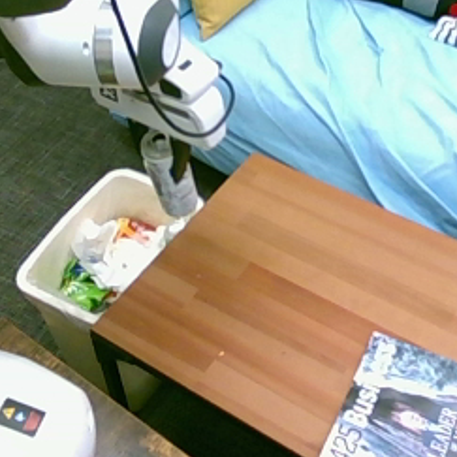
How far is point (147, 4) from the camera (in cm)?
77.3
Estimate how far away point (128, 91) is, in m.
0.965
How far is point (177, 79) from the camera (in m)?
0.876
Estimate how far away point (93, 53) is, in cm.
76.6
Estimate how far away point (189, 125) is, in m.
0.928
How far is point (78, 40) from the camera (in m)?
0.764
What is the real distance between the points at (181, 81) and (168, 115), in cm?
7.7
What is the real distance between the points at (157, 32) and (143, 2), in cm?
3.7
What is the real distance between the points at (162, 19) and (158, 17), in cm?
0.5
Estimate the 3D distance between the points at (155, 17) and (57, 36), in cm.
10.2
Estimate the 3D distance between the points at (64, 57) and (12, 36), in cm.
6.1
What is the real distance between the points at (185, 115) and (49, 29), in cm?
21.7
